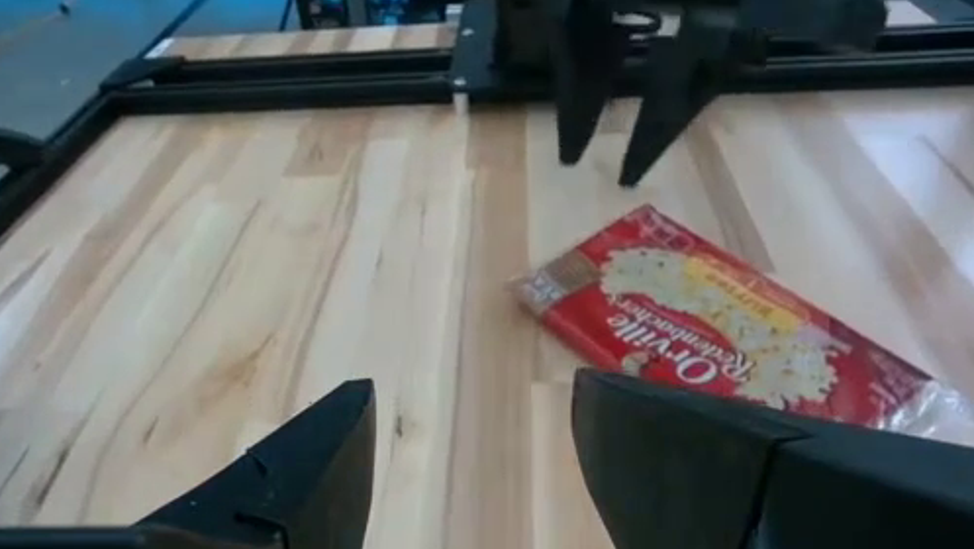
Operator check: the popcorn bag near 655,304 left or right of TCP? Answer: Right, no doubt.
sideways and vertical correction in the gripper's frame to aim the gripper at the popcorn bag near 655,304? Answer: Move the gripper 109 mm to the right and 56 mm down.
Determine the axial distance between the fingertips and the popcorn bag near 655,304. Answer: 194 mm ahead.
